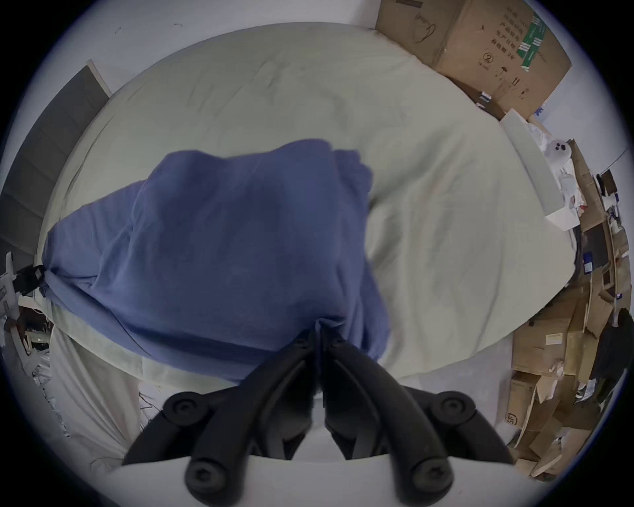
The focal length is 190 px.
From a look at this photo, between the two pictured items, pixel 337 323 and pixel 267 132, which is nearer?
pixel 337 323

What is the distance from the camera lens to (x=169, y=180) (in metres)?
0.14

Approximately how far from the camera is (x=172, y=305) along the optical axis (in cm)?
12.1

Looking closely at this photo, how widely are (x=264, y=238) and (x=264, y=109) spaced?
0.527 feet

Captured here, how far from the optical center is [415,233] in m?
0.14

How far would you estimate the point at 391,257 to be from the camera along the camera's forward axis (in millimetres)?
134

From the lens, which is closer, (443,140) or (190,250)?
(190,250)

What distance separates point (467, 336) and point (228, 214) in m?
0.23

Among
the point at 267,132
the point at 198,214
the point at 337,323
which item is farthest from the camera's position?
the point at 267,132

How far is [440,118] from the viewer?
0.19 m

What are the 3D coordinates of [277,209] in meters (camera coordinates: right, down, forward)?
(-0.029, -0.033, 0.134)

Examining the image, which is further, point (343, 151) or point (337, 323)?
point (343, 151)

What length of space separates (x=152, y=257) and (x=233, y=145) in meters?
0.13

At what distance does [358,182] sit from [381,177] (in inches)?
1.09

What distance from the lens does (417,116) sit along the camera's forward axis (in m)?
0.18

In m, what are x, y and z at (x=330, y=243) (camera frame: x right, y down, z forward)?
(0.009, -0.007, 0.122)

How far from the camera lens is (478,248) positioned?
143mm

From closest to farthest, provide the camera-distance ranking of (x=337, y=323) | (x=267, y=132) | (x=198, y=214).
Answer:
(x=337, y=323)
(x=198, y=214)
(x=267, y=132)

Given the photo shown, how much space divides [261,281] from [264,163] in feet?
0.32

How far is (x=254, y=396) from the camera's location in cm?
4.9

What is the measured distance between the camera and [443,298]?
0.13m

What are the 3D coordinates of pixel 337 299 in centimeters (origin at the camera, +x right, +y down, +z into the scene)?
(1.3, 2.9, 11.6)

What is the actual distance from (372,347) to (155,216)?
220mm
